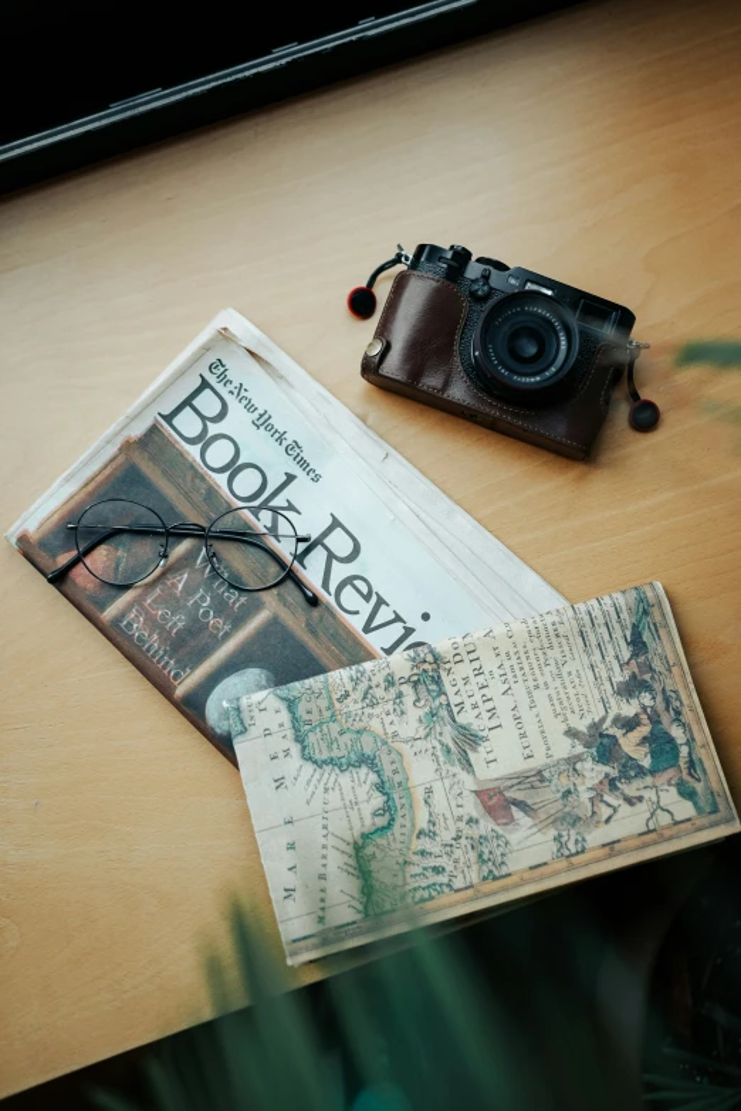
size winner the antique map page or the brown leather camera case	antique map page
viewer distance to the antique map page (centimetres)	67
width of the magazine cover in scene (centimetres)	28
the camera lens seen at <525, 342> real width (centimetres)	6
